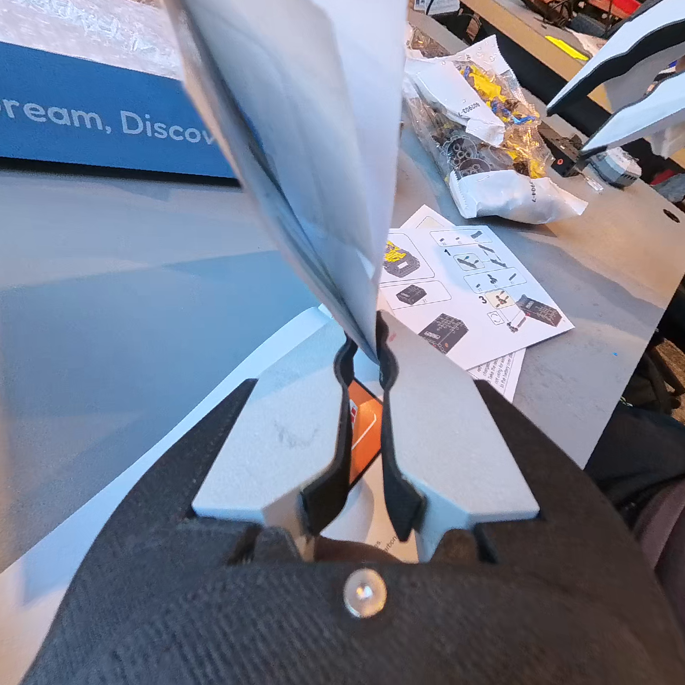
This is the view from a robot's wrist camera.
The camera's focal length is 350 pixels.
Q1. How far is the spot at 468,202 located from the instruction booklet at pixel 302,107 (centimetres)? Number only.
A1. 31.4

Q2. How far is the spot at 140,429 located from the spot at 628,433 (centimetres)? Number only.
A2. 42.5

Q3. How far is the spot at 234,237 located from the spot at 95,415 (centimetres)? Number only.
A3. 12.9

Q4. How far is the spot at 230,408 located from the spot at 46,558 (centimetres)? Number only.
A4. 9.6

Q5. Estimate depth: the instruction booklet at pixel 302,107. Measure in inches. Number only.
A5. 2.2

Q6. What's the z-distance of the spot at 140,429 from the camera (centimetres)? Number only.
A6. 15.4

